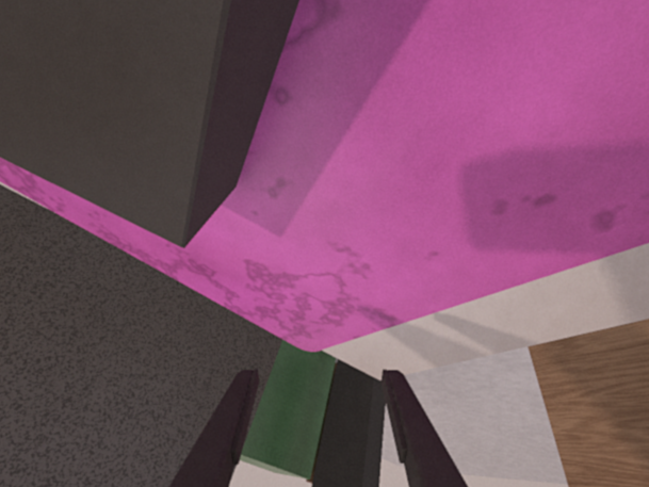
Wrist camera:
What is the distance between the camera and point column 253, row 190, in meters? About 0.119 meters
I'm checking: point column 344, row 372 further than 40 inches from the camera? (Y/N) Y
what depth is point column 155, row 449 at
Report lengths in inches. About 15.2 inches
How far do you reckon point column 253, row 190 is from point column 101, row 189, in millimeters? About 52 millimeters
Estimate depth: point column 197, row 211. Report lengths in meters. About 0.084 meters
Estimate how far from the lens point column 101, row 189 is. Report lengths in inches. About 3.1 inches
